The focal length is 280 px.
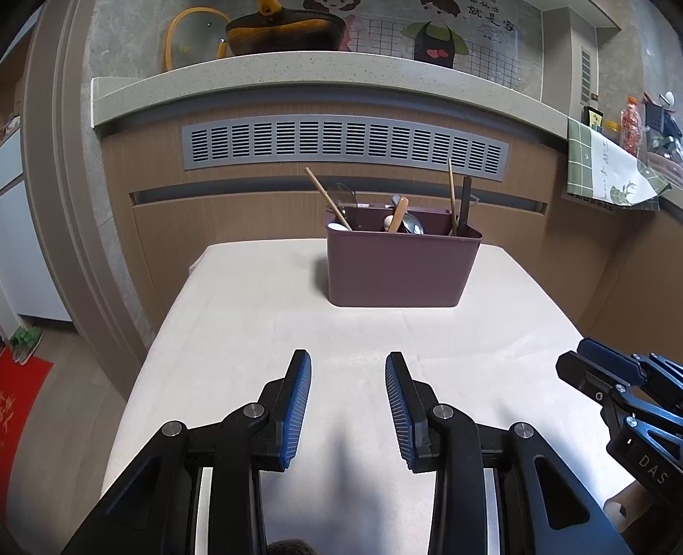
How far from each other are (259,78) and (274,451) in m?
0.444

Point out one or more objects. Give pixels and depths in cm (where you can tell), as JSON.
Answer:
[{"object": "cloth-covered table", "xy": [265, 323], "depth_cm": 31.5}, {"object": "red mat", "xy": [8, 413]}, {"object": "green checked towel", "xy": [610, 174]}, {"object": "grey vent", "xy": [345, 145], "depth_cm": 41.5}, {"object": "pan", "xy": [284, 28]}, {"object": "maroon utensil holder", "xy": [397, 269], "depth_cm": 31.7}]

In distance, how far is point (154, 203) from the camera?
0.430m

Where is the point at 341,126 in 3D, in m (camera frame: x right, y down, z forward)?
(0.000, -0.242, 0.398)

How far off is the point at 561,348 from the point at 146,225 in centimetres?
73.9

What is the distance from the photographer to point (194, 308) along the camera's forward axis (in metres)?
0.328

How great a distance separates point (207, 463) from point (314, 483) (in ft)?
0.477

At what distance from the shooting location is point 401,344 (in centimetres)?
29.5

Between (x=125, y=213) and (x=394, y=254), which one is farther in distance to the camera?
(x=125, y=213)

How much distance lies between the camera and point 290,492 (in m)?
0.158

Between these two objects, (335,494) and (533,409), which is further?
(533,409)

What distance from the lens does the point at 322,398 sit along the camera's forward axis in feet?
0.770

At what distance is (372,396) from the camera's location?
238mm

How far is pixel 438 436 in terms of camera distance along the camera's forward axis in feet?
0.225

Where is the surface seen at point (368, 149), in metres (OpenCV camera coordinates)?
(0.043, -0.212, 0.421)

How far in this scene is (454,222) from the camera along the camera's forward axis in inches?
13.97

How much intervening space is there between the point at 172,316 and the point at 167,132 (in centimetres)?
32.0

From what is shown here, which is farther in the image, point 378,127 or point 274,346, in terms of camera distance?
point 378,127
